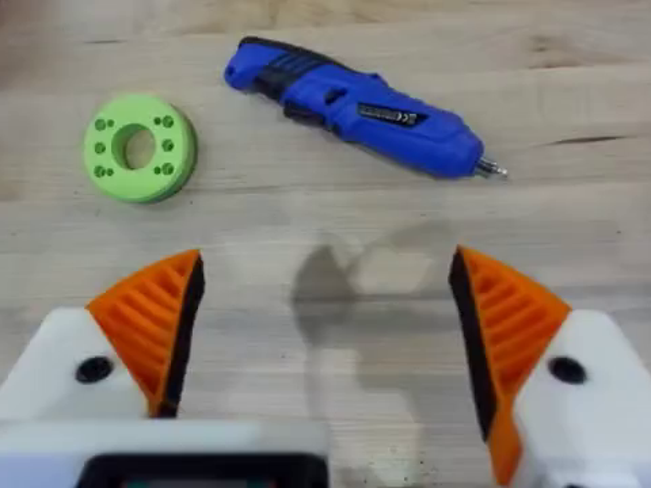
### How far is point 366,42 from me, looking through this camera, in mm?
403

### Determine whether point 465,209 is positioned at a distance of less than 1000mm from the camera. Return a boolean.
true

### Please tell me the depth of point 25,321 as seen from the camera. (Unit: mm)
423

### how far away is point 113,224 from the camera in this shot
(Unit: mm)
418

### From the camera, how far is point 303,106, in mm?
373

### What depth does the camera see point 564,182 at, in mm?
384

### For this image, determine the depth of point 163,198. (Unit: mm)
411

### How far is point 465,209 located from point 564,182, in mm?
77

